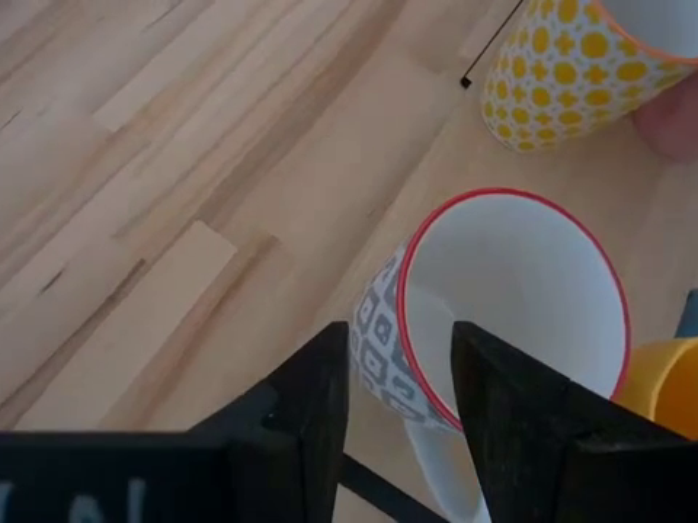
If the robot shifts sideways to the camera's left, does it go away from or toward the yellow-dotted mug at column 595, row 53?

Away from

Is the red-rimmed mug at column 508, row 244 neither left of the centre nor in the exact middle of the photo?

Yes

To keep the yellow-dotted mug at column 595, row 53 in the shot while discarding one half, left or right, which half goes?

Left

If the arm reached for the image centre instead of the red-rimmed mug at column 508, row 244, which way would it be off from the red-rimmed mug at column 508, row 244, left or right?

Left

